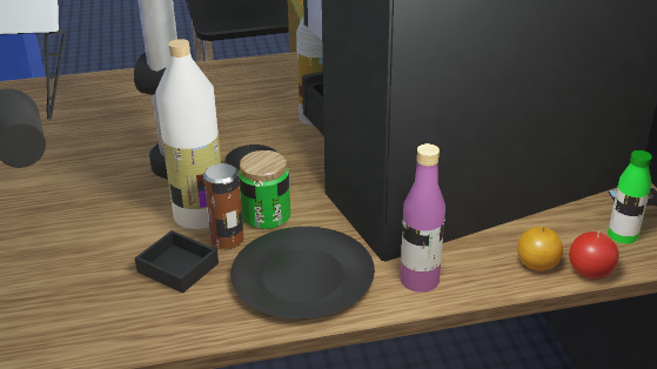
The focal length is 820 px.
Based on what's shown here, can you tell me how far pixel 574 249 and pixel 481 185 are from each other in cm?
17.4

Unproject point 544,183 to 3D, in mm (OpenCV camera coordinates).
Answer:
(359, -1, 1355)

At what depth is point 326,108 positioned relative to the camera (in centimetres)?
133.9

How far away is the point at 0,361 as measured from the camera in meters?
1.119

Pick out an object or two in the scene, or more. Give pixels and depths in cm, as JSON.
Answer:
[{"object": "plate", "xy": [302, 272], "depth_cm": 125.9}, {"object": "bottle", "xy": [423, 226], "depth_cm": 115.4}]

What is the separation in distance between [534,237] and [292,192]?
43.8 cm

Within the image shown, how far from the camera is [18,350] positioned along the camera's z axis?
113.5 cm

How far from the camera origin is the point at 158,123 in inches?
57.07

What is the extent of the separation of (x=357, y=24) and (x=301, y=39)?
410mm

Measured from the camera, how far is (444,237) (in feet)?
4.316

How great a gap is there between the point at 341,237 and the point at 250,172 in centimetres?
17.8

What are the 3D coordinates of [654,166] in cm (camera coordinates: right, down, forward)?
(63.8, -3.6, 159.4)

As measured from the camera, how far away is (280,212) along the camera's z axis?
1.343 m

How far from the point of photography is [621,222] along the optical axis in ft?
4.250

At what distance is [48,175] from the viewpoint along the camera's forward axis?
1.501 meters
